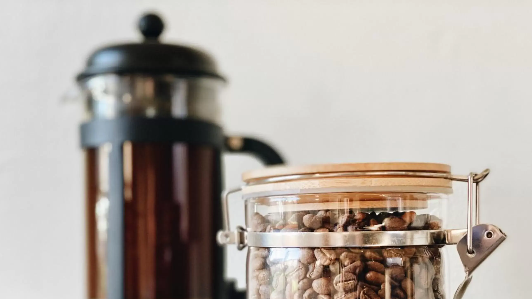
viewer distance to the stainless steel jar rim: 20.9 in
the bamboo wooden lid camera distance: 21.0 in
far object the french press handle at (267,160) vs the glass jar: the french press handle
3D distance between the metal clamp latch at (463,238) and the bamboo wooden lid at (347,179): 2.7 in
length estimate for the bamboo wooden lid: 4.1 in
